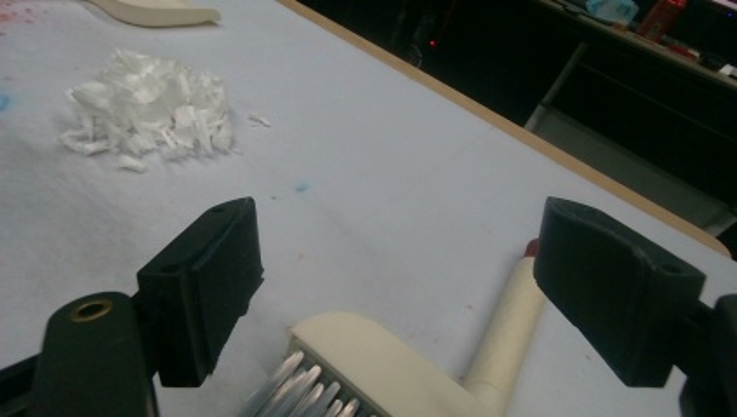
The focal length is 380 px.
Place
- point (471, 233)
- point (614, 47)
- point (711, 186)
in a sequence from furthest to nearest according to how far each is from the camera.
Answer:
point (711, 186) → point (614, 47) → point (471, 233)

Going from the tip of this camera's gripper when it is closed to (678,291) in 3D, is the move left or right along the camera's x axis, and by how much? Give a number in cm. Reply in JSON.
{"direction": "right", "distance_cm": 4.4}

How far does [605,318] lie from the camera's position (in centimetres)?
7.5

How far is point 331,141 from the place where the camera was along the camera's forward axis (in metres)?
0.311

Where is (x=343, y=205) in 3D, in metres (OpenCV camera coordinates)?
(-0.017, -0.001, 0.255)

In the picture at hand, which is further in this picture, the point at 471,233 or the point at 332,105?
the point at 332,105

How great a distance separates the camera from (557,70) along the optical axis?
1.513m

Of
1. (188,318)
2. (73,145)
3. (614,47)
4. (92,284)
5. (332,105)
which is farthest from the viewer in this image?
(614,47)

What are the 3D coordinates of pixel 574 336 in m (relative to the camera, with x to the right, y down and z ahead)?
(0.127, 0.079, 0.230)

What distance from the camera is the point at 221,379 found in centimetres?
15.3

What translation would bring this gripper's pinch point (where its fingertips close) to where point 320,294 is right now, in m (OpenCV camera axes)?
(-0.033, 0.039, 0.085)

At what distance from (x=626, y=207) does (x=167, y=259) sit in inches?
17.11

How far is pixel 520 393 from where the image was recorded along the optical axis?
0.623 ft

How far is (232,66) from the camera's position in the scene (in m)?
0.358

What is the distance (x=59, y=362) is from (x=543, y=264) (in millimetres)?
95

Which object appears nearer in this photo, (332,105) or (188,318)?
(188,318)

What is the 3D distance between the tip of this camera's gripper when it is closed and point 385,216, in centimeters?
14.8

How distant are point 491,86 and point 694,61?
2.686ft

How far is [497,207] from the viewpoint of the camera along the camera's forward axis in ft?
1.024

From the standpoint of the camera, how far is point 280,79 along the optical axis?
368mm

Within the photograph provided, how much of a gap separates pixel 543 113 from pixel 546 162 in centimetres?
136.3

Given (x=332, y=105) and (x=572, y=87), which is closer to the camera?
(x=332, y=105)

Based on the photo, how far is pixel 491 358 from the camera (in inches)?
7.30

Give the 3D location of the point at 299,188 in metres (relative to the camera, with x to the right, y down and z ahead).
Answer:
(-0.046, -0.013, 0.255)

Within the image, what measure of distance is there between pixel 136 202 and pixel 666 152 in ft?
5.683

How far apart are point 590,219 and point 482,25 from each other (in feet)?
6.266

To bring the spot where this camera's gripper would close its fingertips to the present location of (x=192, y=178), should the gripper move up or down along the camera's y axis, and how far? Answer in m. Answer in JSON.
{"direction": "up", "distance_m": 0.025}
